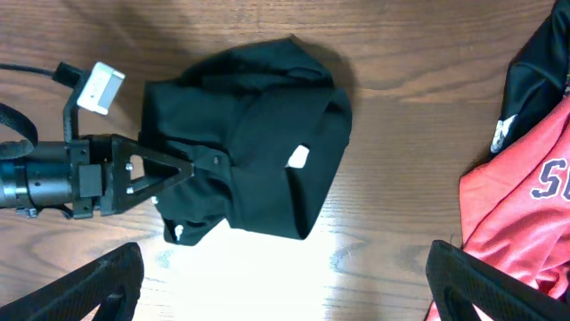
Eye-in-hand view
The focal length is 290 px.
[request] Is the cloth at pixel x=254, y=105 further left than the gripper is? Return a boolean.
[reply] True
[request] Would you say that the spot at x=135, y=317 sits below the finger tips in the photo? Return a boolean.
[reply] True.
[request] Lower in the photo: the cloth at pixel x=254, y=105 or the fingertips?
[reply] The fingertips are lower in the photo.
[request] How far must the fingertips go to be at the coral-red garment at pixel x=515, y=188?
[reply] Straight-line range from the fingertips to the coral-red garment at pixel x=515, y=188: 35.8 cm.
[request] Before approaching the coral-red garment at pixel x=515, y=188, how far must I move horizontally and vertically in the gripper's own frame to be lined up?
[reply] To center the coral-red garment at pixel x=515, y=188 on the tool axis, the gripper moves 26.8 cm to the right and 9.7 cm down.
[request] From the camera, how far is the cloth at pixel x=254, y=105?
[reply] The camera sees the cloth at pixel x=254, y=105 at a depth of 31.8 cm.
